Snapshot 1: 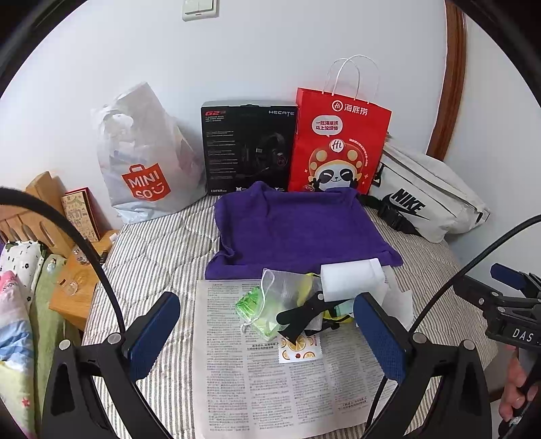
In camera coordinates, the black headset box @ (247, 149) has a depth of 0.44 m.
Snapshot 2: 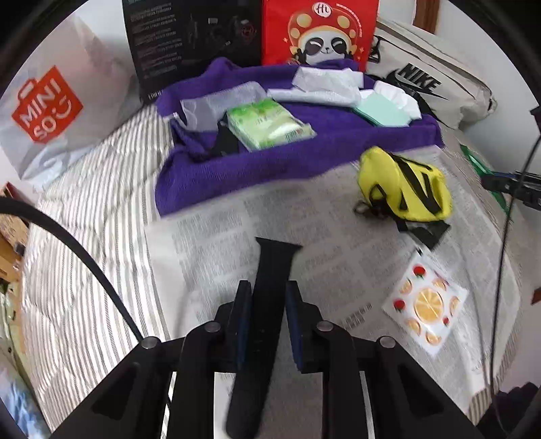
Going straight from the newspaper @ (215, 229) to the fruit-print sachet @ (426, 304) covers 0.16 m.
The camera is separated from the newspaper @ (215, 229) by 0.14 m.
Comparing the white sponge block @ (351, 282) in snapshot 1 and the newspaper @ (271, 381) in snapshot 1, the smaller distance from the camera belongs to the newspaper.
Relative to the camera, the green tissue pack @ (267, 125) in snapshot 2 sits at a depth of 0.16 m.
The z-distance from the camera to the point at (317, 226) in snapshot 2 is 0.15 m.
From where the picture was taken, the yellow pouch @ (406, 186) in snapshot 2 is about 0.15 m away.
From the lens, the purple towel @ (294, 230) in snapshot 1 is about 0.44 m away.
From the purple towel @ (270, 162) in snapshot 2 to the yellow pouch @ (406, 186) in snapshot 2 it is 0.12 m.
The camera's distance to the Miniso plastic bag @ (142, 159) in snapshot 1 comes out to 0.31 m.
